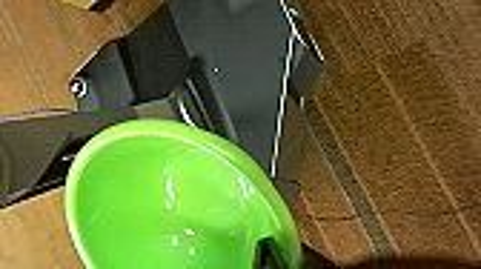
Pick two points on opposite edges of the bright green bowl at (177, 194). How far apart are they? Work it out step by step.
Physical size ≈ 12.3 cm
Opposite edges: (67, 194), (279, 194)
Apparent size = 279 − 67 = 212 px
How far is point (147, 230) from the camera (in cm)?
16.8
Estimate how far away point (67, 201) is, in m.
0.150
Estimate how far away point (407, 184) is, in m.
0.714
